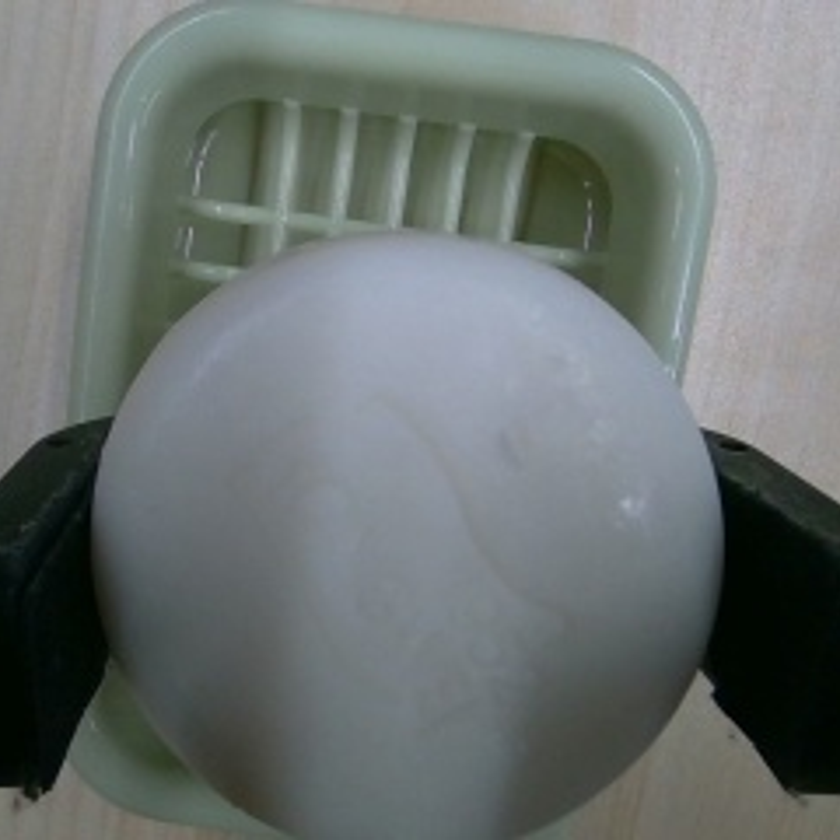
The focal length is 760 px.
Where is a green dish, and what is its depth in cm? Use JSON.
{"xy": [138, 225], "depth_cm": 10.4}
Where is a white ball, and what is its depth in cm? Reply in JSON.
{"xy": [400, 540], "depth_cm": 6.8}
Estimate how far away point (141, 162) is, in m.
0.102
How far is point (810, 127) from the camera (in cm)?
12.8
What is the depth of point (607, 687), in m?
0.070
